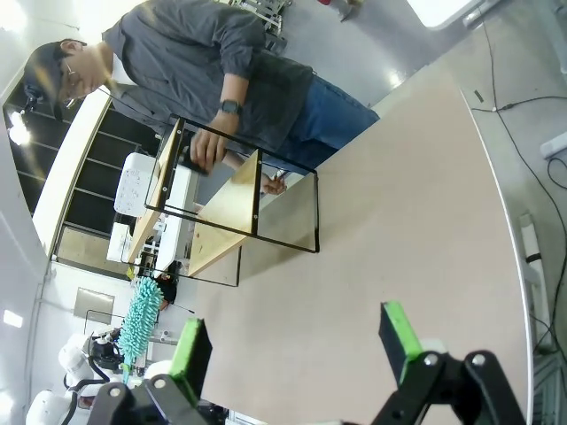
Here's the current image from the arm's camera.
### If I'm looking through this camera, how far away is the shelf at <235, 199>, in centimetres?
70.5 cm, roughly.

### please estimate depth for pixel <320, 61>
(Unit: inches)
109.9 in, roughly.

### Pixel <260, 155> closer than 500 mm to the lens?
no

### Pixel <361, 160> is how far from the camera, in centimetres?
61.9 cm.

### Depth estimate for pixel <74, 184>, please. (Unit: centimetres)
Maybe 493.3 cm.

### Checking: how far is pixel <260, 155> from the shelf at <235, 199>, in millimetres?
Straight line: 116 mm.

